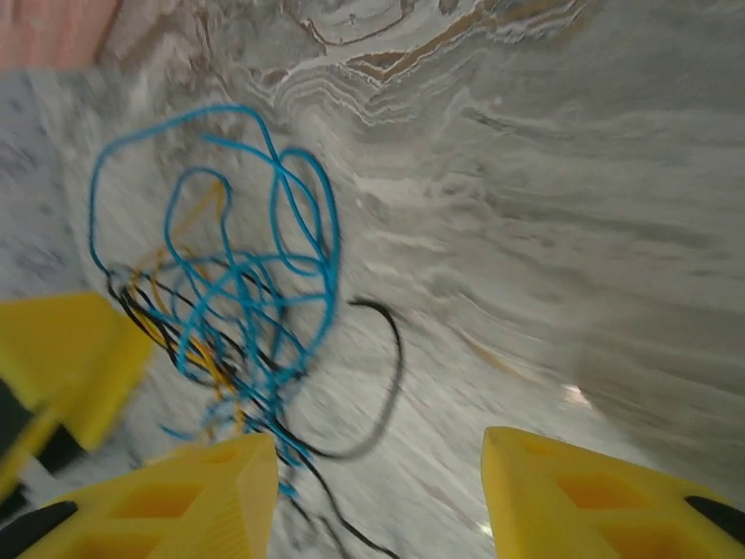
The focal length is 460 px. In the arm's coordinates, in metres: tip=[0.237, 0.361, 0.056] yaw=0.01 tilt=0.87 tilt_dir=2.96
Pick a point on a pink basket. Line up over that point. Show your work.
Pink basket: pixel (52, 34)
Going straight down, the gripper lands at: (491, 386)
Gap right in the image: about -0.254 m
Gap up in the image: about 0.122 m
Image right, in the arm's axes = (cos(yaw), sin(yaw)) = (cos(0.01), sin(0.01)) = (1.000, 0.010)
Image up, in the arm's axes = (-sin(yaw), cos(yaw)) = (-0.010, 1.000)
Move = gap right * image right + gap up * image up = -0.254 * (1.000, 0.010) + 0.122 * (-0.010, 1.000) = (-0.255, 0.119) m
Goal = tip + move = (0.237, 0.361) + (-0.255, 0.119) = (-0.018, 0.480) m
Distance to move = sqrt((-0.255)^2 + 0.119^2) = 0.281 m
Lined up already (within 0.02 m)? 0.281 >= 0.02, so no
